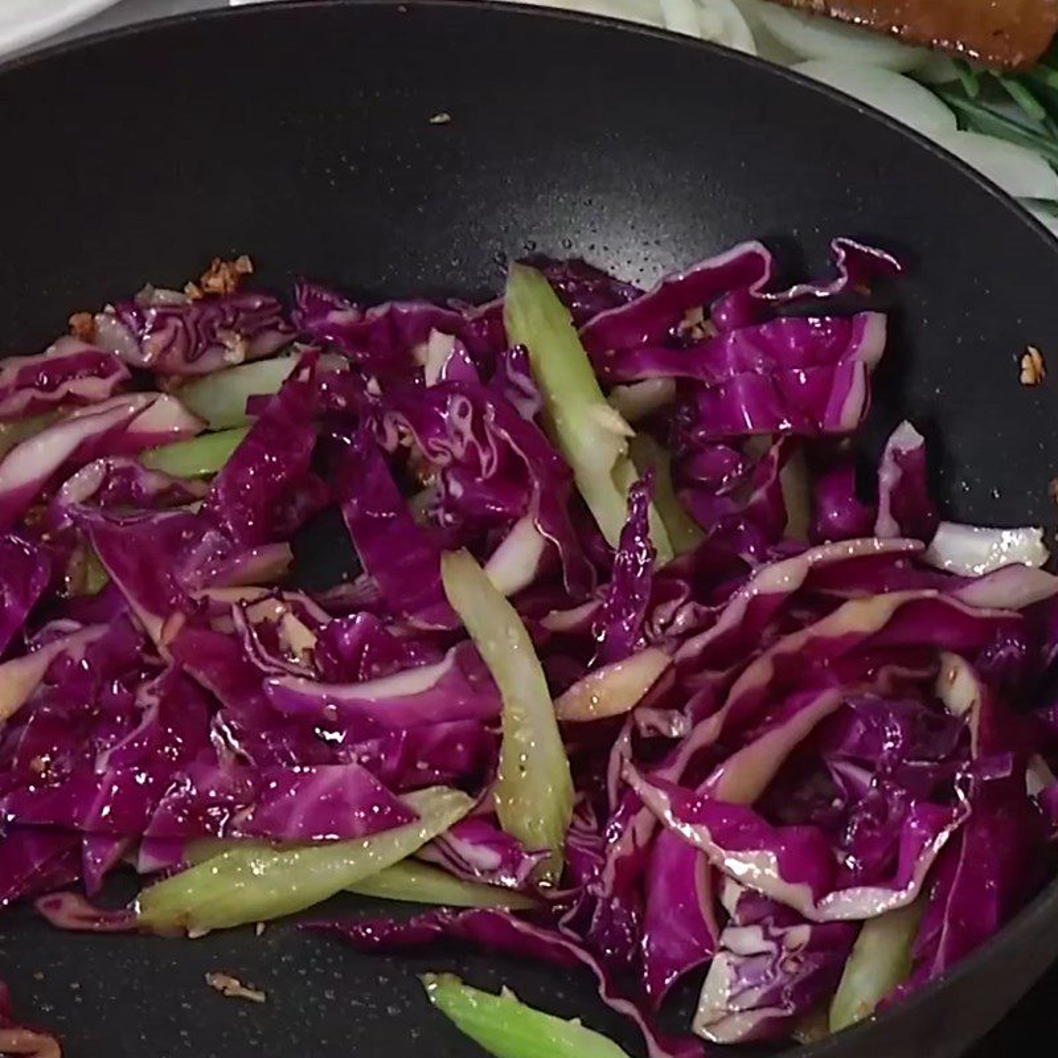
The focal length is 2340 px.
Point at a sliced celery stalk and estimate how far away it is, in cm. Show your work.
Location: (288, 872)
Edges: (140, 922), (471, 806)
Size in pixels = √((471 - 140)² + (922 - 806)²) = 351 px
True size ≈ 5.9 cm
Depth = focal length × true size / size in pixels = 2340 × 5.9 / 351 = 39.3 cm
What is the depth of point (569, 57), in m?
0.441
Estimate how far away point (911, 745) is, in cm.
38.7
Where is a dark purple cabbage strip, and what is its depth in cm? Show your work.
Location: (753, 349)
Edges: (597, 370), (885, 333)
Size in pixels = √((885 - 597)² + (370 - 333)²) = 290 px
True size ≈ 5.4 cm
Depth = focal length × true size / size in pixels = 2340 × 5.4 / 290 = 43.6 cm
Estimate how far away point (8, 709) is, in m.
0.412
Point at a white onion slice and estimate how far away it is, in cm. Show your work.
Location: (884, 93)
Edges: (799, 62), (958, 124)
Size in pixels = √((958 - 799)² + (124 - 62)²) = 171 px
True size ≈ 3.4 cm
Depth = focal length × true size / size in pixels = 2340 × 3.4 / 171 = 46.5 cm
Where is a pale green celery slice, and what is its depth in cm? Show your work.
Location: (398, 881)
Edges: (189, 847), (536, 905)
Size in pixels = √((536 - 189)² + (905 - 847)²) = 352 px
True size ≈ 5.9 cm
Depth = focal length × true size / size in pixels = 2340 × 5.9 / 352 = 39.2 cm
